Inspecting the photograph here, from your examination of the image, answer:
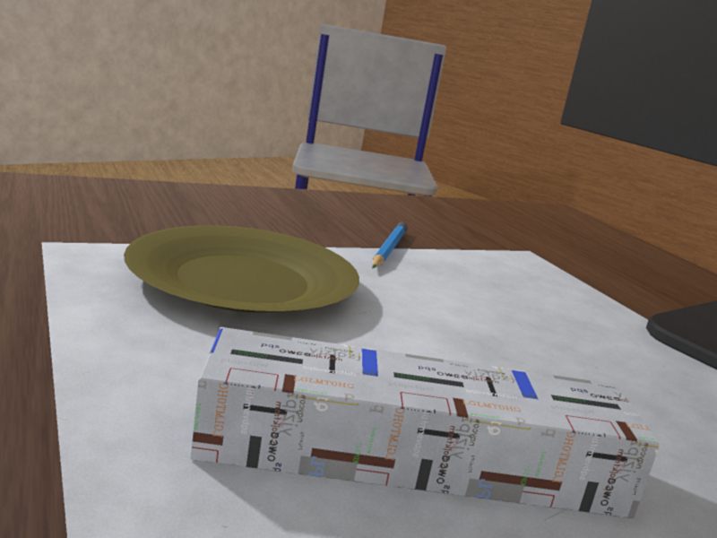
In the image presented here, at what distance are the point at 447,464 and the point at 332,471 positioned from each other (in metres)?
0.05

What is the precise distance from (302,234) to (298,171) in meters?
1.53

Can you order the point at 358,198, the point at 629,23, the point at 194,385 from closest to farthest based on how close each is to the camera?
1. the point at 194,385
2. the point at 629,23
3. the point at 358,198

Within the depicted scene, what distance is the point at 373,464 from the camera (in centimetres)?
29.2

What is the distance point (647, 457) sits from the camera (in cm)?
29.3

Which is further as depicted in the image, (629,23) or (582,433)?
(629,23)

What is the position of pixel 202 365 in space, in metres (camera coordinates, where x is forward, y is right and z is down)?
(0.366, -0.080, 0.049)

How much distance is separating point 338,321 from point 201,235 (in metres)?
0.14

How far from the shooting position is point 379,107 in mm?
2429

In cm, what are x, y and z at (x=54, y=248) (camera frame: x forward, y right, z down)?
(48.0, -20.4, -1.4)

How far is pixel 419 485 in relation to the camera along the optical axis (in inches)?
11.66

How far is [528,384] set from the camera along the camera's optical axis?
1.052 feet

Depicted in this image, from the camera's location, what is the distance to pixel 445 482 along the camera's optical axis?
29.6cm

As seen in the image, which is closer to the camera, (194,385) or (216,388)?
(216,388)

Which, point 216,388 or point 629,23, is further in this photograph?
point 629,23

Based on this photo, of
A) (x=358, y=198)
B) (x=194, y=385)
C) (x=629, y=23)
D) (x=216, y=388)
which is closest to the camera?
(x=216, y=388)

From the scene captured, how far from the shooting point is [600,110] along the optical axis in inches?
24.13

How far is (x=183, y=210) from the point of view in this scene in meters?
0.61

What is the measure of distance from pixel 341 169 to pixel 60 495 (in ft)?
6.29

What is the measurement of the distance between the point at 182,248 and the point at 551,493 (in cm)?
30.1

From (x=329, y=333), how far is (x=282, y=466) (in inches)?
5.58

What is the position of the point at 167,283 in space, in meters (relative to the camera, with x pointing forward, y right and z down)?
(0.425, -0.113, 0.009)

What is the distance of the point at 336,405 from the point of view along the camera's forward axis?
0.28m
